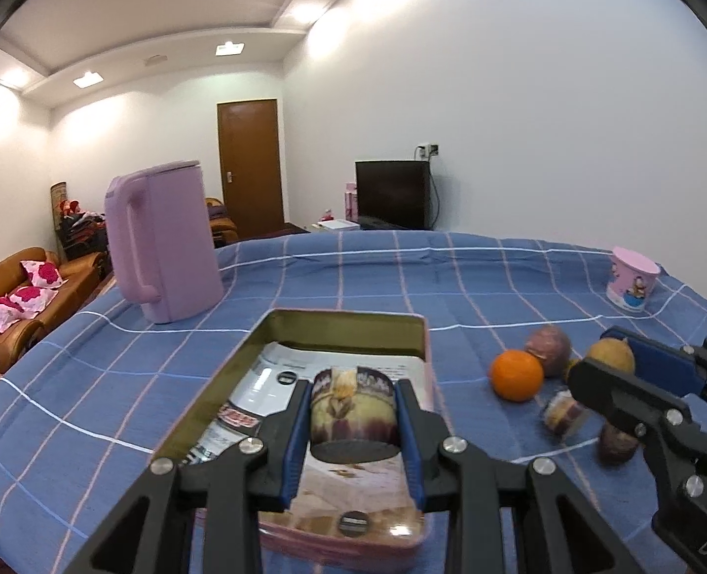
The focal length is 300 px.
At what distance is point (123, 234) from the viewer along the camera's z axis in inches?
10.41

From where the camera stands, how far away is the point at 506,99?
1.104m

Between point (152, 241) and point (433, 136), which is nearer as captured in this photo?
point (152, 241)

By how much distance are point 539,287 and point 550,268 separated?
0.051 m

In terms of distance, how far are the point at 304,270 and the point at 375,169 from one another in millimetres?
1691

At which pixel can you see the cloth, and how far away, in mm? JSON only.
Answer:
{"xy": [371, 281], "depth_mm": 440}

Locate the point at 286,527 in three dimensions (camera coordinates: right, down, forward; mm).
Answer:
(-28, 100, 94)

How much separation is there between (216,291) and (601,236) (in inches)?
51.07

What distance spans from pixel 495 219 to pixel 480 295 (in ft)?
3.866

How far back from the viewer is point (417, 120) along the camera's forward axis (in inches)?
66.49

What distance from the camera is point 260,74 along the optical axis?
11.428ft

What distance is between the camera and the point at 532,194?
3.794 ft

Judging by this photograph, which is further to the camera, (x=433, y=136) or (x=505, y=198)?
(x=433, y=136)

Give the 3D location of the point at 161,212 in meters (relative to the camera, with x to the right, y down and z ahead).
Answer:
(-0.242, -0.100, 0.318)

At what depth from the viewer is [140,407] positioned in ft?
0.668

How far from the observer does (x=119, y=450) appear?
0.514 ft

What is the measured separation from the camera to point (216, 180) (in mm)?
3748

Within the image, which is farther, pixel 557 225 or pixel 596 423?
pixel 557 225
